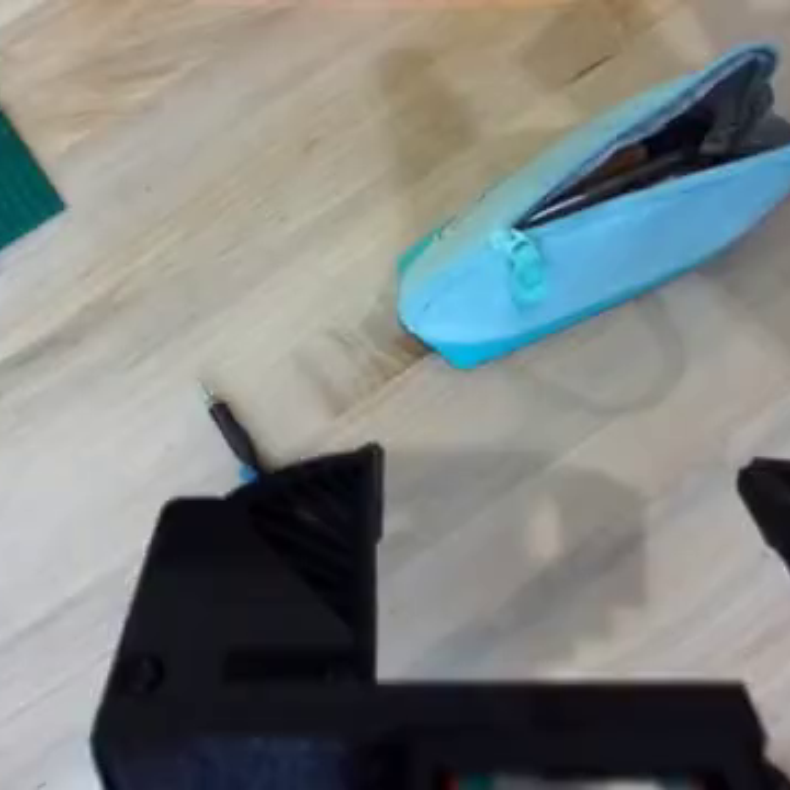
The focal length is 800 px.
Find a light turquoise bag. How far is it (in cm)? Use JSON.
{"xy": [508, 264], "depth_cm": 38.7}
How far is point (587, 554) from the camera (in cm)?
45.0
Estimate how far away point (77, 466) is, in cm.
45.7
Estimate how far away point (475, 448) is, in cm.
45.8
